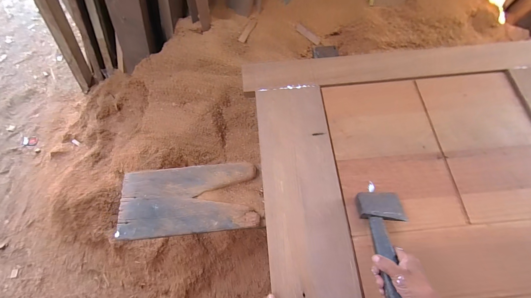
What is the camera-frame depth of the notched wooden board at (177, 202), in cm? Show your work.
Opposite edges: (116, 229), (260, 216)
Actual size parallel to the image plane ≈ 40.6 cm
Size in the image = sqrt((260 - 116)^2 + (229 - 216)^2) = 145 px
Focal length ≈ 230 px
Depth = focal length * actual size / size in the image = 230 * 40.6 / 145 = 64.4 cm
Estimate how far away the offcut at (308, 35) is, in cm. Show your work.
Opposite edges: (295, 25), (319, 43)
Actual size parallel to the image plane ≈ 11.7 cm
Size in the image = sqrt((319 - 295)^2 + (43 - 25)^2) = 30 px
Depth = focal length * actual size / size in the image = 230 * 11.7 / 30 = 89.7 cm
